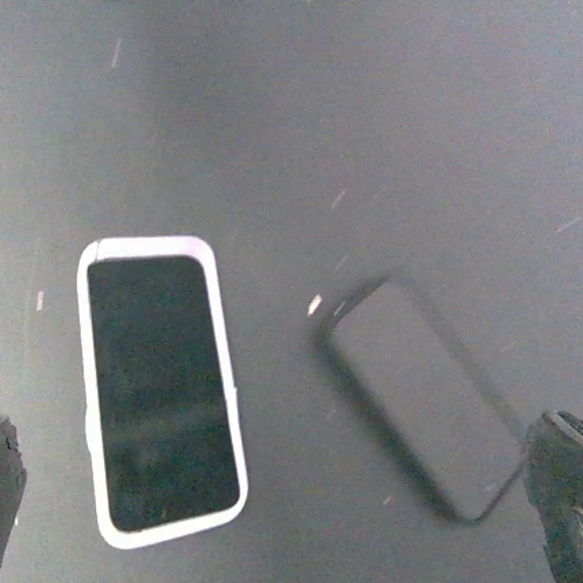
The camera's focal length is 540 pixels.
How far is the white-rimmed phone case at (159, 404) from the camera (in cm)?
29.5
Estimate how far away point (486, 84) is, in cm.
46.7
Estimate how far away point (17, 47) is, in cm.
33.9
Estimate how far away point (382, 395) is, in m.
0.335
